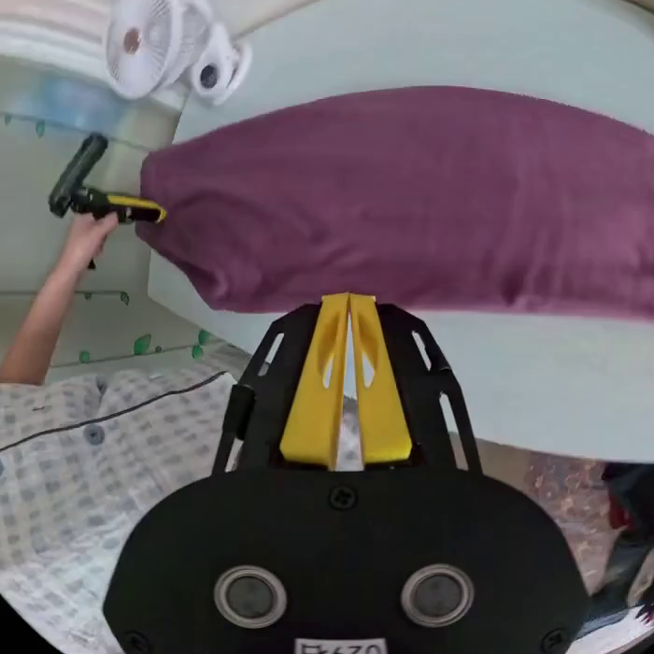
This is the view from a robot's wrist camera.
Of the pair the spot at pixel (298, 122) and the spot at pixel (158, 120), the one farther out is the spot at pixel (158, 120).
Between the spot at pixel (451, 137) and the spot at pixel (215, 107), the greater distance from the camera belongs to the spot at pixel (215, 107).
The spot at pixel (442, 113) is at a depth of 17.8 centimetres.
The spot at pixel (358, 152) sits 22.2 centimetres from the camera.
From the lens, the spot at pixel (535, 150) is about 15.0 centimetres away.
